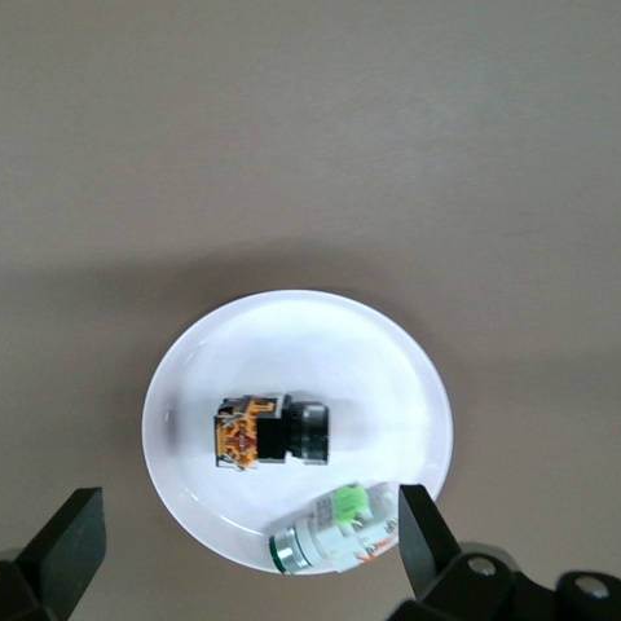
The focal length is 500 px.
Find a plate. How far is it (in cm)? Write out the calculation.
Position in the image: (316, 346)
Opposite edges: (155, 483), (426, 355)
Size in the image = √((426 − 155)² + (483 − 355)²) = 300 px
True size ≈ 18.3 cm
Distance = focal length × true size ÷ size in the image = 500 × 18.3 ÷ 300 = 30.5 cm
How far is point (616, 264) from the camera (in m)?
0.288
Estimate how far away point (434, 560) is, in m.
0.113
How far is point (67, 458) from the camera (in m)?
0.328
